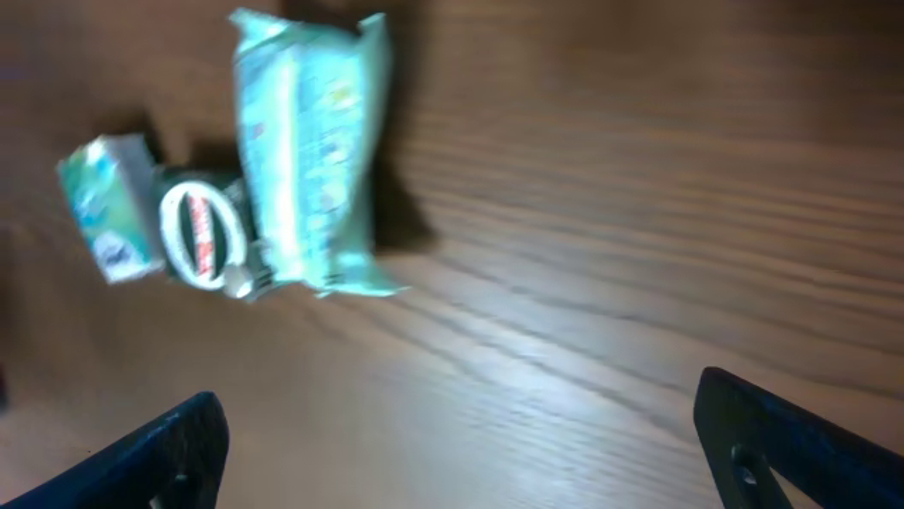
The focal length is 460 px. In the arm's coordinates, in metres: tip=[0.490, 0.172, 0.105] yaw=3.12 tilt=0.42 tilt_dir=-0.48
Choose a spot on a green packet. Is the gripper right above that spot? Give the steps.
Green packet: at (312, 69)
Going straight down, the gripper lands at: (546, 276)
Gap right in the image ~ -0.081 m
Gap up in the image ~ 0.081 m
Image right, in the arm's axes = (cos(yaw), sin(yaw)) = (cos(3.12), sin(3.12)) = (-1.000, 0.022)
Image up, in the arm's axes = (-sin(yaw), cos(yaw)) = (-0.022, -1.000)
Move = gap right * image right + gap up * image up = -0.081 * (-1.000, 0.022) + 0.081 * (-0.022, -1.000) = (0.079, -0.083) m
Target = tip + move = (0.490, 0.172) + (0.079, -0.083) = (0.569, 0.089) m
Length of the move = sqrt(0.079**2 + (-0.083)**2) = 0.115 m
Lined up (within 0.02 m)? 0.115 >= 0.02, so no
